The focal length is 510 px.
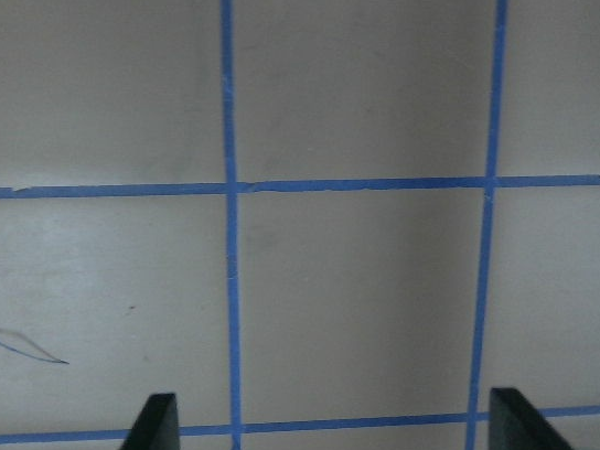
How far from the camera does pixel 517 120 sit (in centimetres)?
46.4

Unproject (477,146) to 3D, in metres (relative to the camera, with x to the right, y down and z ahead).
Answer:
(0.162, -0.072, 0.466)

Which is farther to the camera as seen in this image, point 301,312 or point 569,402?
point 569,402

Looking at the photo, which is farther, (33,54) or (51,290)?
(51,290)

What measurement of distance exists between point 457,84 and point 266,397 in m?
0.346

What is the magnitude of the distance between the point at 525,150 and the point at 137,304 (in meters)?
0.387

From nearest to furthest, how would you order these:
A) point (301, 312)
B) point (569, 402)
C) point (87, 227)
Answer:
point (87, 227) < point (301, 312) < point (569, 402)

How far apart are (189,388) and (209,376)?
0.023m

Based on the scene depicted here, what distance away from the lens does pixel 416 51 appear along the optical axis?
0.444 metres

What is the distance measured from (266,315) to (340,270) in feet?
0.270

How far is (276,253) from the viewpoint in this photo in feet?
1.556

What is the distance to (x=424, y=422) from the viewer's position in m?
0.524

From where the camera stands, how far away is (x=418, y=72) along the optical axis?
448mm

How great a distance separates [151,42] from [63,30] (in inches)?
2.86

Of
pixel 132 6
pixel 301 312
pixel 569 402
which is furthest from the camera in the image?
pixel 569 402

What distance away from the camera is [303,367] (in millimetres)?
501

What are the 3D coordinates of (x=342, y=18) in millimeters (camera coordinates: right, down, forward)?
(36, -177, 433)

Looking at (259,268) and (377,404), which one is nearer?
(259,268)

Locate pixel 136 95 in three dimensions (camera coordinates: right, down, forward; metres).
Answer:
(-0.141, -0.111, 0.435)

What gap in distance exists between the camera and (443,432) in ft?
1.734

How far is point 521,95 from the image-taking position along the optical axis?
1.506 feet

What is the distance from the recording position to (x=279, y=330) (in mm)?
491

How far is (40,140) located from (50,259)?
0.351 ft
